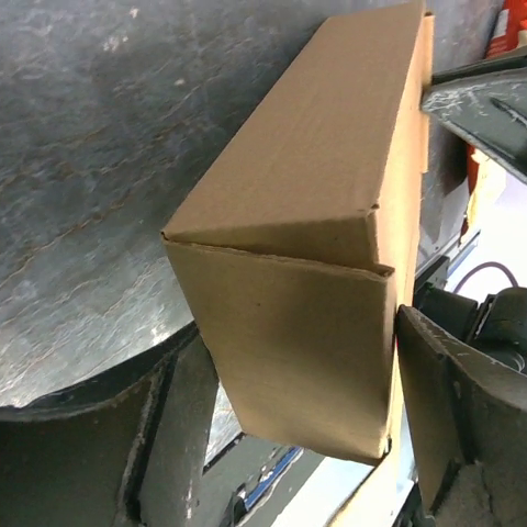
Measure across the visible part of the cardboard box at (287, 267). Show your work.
True span ≈ 16.5 cm
Edge pixels: (270, 439), (310, 40)
Span in pixels = sqrt((310 - 270)^2 + (439 - 40)^2) = 401 px
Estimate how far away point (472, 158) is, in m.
0.40
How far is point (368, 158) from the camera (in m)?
0.10
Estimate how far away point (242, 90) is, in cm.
18.3
